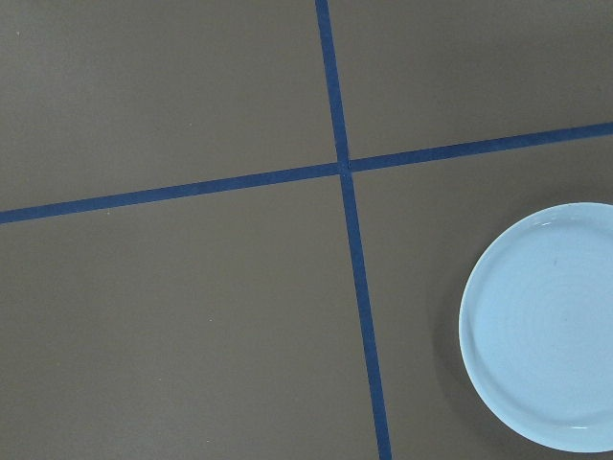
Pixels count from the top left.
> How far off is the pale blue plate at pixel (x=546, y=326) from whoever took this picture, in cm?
35.4 cm
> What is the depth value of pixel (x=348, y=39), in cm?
36.7 cm
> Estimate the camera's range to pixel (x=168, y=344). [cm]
37.4 cm
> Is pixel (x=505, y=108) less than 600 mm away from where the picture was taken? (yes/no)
yes
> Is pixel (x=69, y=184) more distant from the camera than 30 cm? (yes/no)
yes
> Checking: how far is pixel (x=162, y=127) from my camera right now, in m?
0.375 m
